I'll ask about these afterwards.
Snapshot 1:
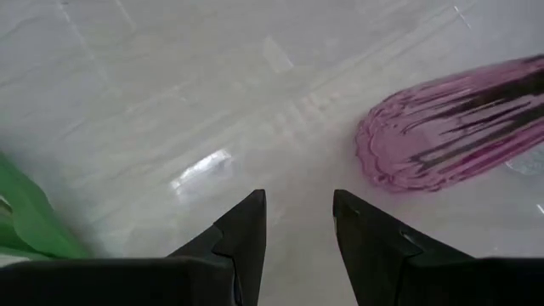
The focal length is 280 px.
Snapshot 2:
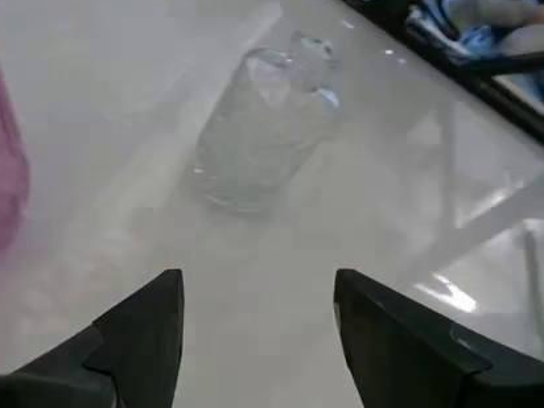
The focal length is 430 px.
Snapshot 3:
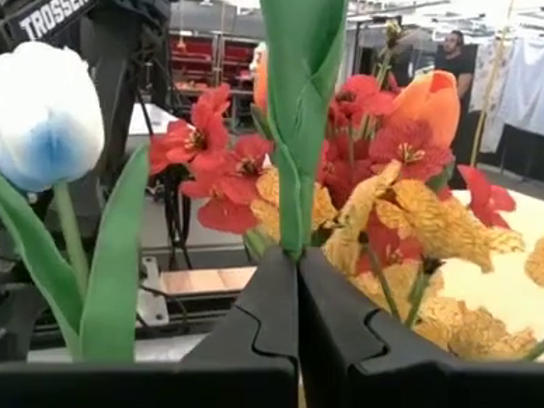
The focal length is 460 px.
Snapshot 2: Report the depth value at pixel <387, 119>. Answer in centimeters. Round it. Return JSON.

{"value_cm": 51}

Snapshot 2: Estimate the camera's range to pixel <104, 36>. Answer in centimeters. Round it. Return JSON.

{"value_cm": 35}

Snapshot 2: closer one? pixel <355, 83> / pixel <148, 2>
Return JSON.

{"value": "pixel <148, 2>"}

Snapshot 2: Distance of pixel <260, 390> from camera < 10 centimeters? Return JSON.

{"value": false}

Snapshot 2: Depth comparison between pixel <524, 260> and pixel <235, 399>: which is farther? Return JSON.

{"value": "pixel <524, 260>"}

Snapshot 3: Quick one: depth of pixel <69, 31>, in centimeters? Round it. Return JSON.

{"value_cm": 40}

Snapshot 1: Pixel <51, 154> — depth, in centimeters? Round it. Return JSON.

{"value_cm": 16}

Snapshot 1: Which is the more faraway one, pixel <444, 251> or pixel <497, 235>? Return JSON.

{"value": "pixel <497, 235>"}

